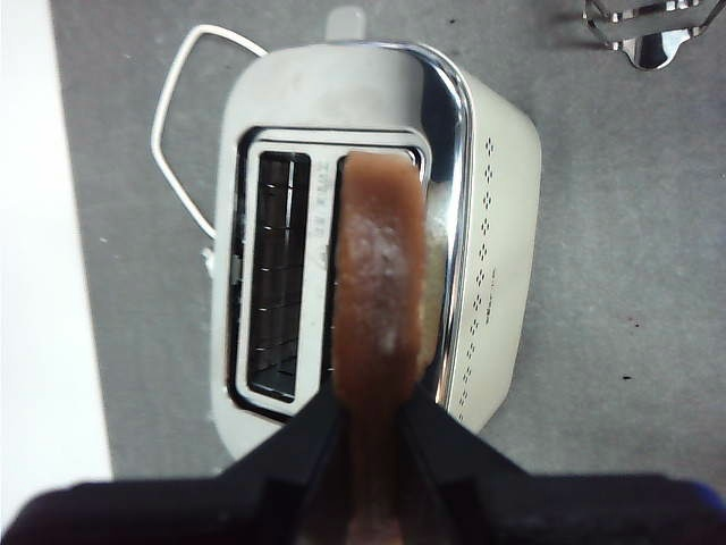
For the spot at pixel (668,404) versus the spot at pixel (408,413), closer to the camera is the spot at pixel (408,413).
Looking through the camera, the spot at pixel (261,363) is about 31.6 centimetres away.
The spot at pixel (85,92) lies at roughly 63.2 centimetres from the camera.
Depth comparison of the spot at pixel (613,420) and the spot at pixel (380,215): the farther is the spot at pixel (613,420).
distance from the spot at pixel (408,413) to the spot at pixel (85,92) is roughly 68.6 centimetres
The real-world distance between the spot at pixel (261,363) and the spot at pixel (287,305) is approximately 3.9 centimetres.
